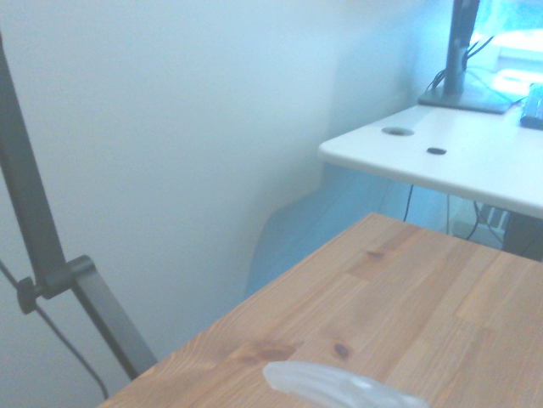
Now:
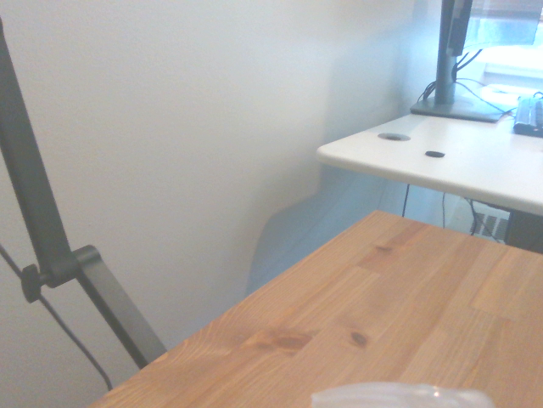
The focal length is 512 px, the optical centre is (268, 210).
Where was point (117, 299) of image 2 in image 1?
[111, 309]
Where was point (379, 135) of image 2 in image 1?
[383, 130]
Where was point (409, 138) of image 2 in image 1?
[413, 132]
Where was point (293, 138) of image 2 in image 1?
[296, 135]
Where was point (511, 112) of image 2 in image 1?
[520, 102]
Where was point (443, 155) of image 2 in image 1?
[445, 151]
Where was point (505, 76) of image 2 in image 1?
[520, 61]
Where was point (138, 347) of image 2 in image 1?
[130, 356]
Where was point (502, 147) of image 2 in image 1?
[507, 142]
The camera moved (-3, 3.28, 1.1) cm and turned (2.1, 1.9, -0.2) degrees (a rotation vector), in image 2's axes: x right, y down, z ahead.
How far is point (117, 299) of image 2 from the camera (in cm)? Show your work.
Match in image 1: (111, 309)
Lens distortion: small
With the camera's turn undone = (111, 309) rotated by (-2.1, -1.9, 0.2) degrees = (91, 329)
Shift in y = 329 - 299 = 30 px
Pixels from centre = 329 - 210 = 119 px
Depth = (focal length * move down - pixels from centre * move ahead) / shift = (512 * 3.28 - 119 * 1.1) / 30 = (1679.36 - 130.9) / 30 = 1548.46 / 30 = 51.6 cm
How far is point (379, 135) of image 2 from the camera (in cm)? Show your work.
Match in image 1: (383, 130)
Lens distortion: small
With the camera's turn undone = (383, 130) rotated by (-2.1, -1.9, 0.2) degrees = (365, 150)
Shift in y = 150 - 135 = 15 px
Pixels from centre = 150 - 210 = -60 px
Depth = (focal length * move down - pixels from centre * move ahead) / shift = (512 * 3.28 - (-60) * 1.1) / 15 = (1679.36 - (-66)) / 15 = 1745.36 / 15 = 116.4 cm
